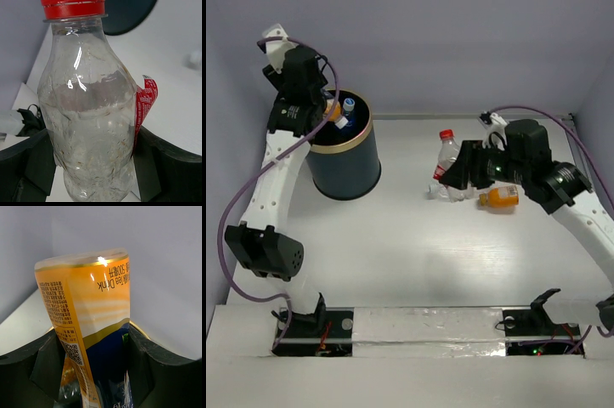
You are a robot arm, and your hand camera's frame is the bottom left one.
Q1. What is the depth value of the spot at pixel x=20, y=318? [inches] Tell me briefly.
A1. Close to 20.8 inches.

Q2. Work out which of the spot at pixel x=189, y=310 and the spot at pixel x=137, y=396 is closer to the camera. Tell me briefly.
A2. the spot at pixel x=137, y=396

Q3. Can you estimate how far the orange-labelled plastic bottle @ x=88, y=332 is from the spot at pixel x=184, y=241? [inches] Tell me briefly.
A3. Just about 12.9 inches.

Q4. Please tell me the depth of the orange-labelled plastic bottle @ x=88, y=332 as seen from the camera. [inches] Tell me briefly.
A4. Roughly 3.8 inches.

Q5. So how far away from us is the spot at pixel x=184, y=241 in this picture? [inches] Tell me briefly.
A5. Approximately 13.1 inches.

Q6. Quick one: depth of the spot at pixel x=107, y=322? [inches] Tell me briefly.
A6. I'd say 3.9 inches.

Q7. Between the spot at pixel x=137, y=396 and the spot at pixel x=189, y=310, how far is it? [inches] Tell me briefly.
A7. Estimated: 16.4 inches.

